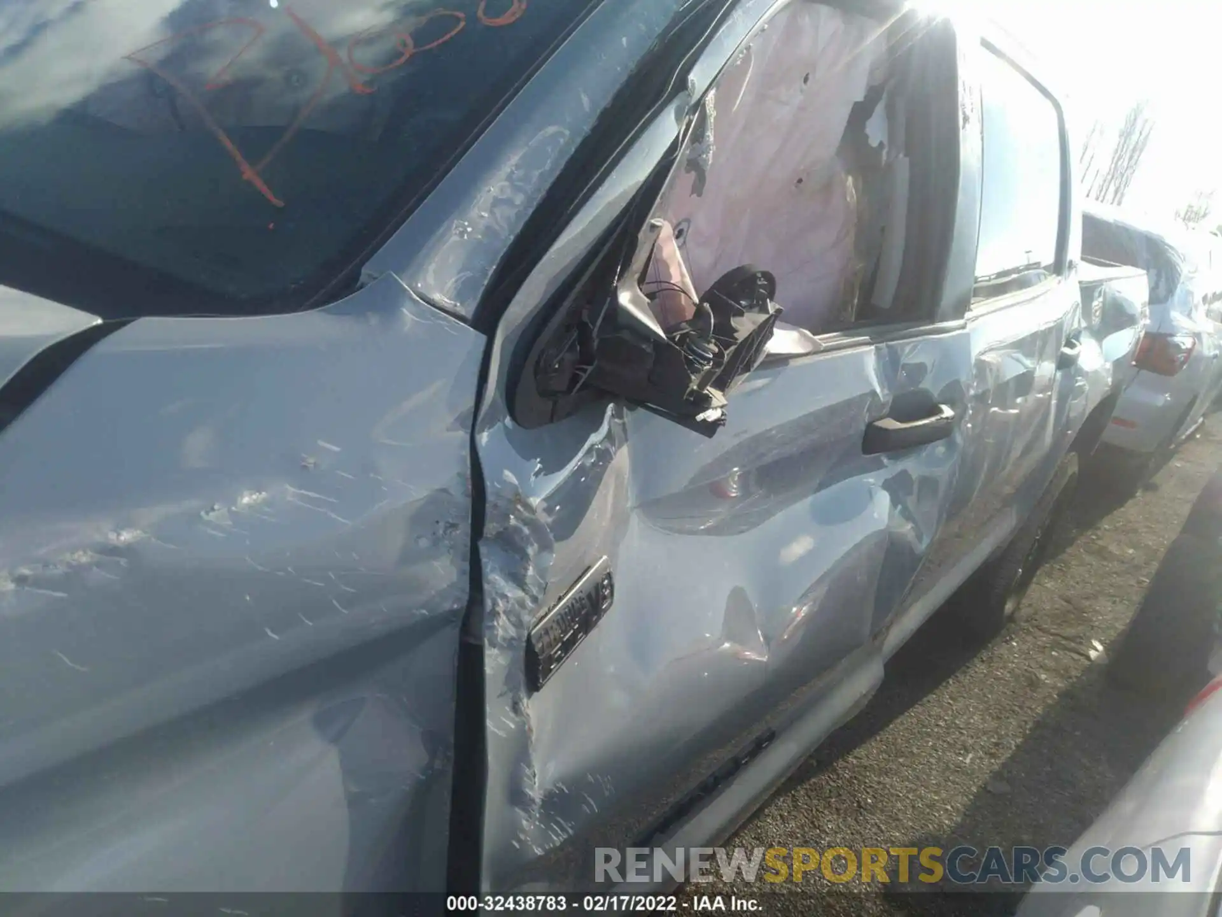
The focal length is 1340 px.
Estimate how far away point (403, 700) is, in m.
1.486
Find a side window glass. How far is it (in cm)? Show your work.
Position in the image: (1017, 183)
Endpoints: (1014, 290), (1017, 70)
Span in the image = √((1017 − 1014)² + (290 − 70)²) = 220 px
Actual span ≈ 45.2 cm
Distance from the camera = focal length × actual span ÷ span in the image = 1340 × 45.2 ÷ 220 = 275.3 cm
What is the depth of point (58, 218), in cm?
166.0
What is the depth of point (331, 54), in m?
1.746
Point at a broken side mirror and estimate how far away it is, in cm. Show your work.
Position in the image: (646, 350)
Endpoints: (517, 374), (774, 323)
Span in the image = √((774 − 517)² + (374 − 323)²) = 262 px
Actual span ≈ 31.6 cm
Distance from the camera = focal length × actual span ÷ span in the image = 1340 × 31.6 ÷ 262 = 161.6 cm
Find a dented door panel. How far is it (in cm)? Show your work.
Position in the image: (692, 584)
Endpoints: (487, 883), (961, 330)
Span in the image = √((961 − 487)² + (883 − 330)²) = 728 px
Actual span ≈ 98.2 cm
Distance from the camera = focal length × actual span ÷ span in the image = 1340 × 98.2 ÷ 728 = 180.8 cm
